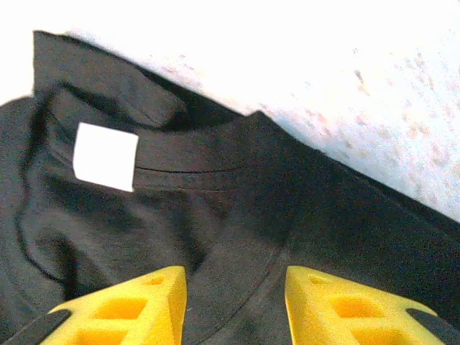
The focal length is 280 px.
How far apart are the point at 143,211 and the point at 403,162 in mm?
126

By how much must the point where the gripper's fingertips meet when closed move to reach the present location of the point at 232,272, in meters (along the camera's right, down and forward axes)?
(-0.001, 0.012, 0.041)

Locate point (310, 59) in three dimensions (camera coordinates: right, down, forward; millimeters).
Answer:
(34, -50, 121)

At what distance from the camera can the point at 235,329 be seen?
136 mm

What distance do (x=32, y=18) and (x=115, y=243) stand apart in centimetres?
16.2

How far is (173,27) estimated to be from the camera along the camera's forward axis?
0.146 metres

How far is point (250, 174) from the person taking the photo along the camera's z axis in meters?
0.133

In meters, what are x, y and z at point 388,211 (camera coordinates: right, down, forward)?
(0.065, 0.015, 0.116)

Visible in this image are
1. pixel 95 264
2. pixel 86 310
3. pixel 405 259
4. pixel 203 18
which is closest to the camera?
pixel 86 310

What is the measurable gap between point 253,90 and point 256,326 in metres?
0.112

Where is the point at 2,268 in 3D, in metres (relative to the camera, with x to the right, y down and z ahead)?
(-0.144, 0.058, 0.175)

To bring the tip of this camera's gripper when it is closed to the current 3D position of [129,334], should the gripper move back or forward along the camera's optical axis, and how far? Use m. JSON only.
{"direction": "back", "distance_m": 0.037}

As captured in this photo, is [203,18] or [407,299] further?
[203,18]

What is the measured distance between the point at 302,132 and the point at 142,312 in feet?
0.310

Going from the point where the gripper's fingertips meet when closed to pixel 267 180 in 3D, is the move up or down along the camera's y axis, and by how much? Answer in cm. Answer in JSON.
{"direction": "up", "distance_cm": 3.2}

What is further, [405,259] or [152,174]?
[152,174]

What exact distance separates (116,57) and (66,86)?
0.133 feet

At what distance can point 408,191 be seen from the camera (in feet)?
0.362

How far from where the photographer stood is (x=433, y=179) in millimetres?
107

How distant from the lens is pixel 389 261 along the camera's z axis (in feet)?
0.376

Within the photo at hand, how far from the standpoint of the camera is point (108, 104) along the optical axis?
159 millimetres

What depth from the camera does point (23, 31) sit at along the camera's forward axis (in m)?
0.192

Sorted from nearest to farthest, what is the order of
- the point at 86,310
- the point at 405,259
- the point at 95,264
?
the point at 86,310 → the point at 405,259 → the point at 95,264

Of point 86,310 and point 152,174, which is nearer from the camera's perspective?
point 86,310

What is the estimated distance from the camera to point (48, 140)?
17.8 centimetres

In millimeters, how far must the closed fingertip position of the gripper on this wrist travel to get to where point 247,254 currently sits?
39
